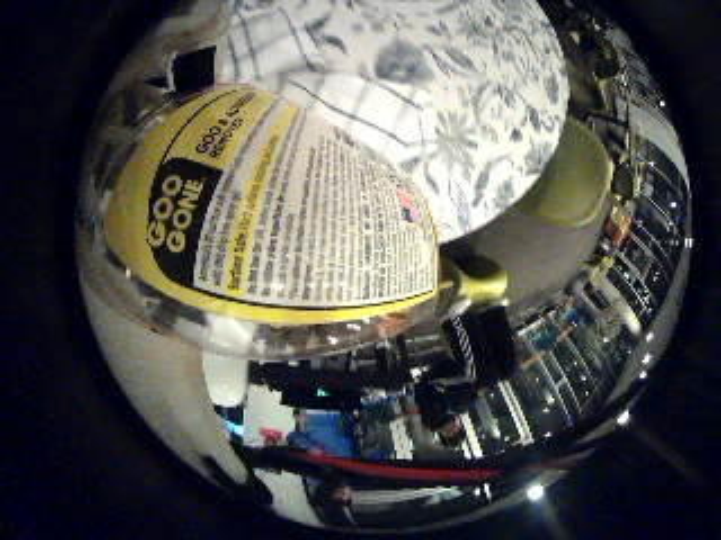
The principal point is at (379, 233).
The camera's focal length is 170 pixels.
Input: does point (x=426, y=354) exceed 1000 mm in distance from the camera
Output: yes
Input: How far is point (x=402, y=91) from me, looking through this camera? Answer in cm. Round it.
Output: 19 cm from the camera.
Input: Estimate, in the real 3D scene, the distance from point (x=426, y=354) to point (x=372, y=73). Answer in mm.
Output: Close to 2888 mm.
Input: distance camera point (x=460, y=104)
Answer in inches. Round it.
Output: Around 9 in.
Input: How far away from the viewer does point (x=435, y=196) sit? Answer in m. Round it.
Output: Roughly 0.29 m.
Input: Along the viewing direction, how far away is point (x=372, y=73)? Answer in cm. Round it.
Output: That's 18 cm.
